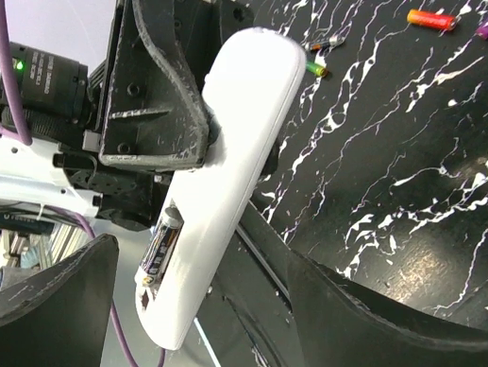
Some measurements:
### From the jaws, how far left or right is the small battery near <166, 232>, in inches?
Should be 0.5 inches left.

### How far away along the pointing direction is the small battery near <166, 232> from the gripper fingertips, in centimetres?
Looks like 1.6 centimetres.

